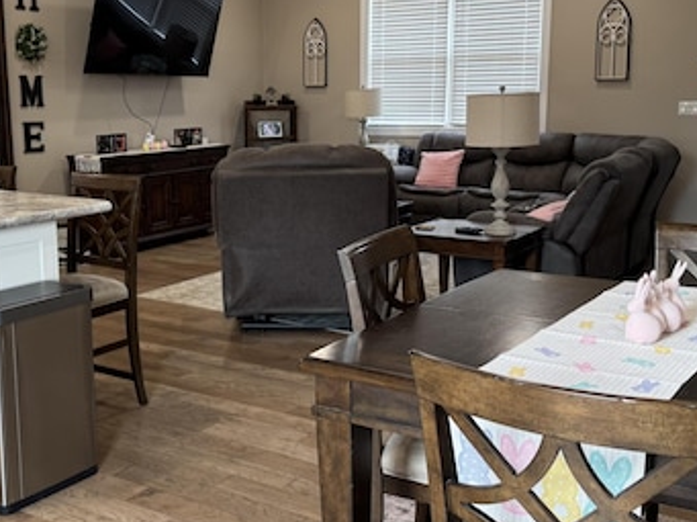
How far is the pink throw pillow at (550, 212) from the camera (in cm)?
575.0
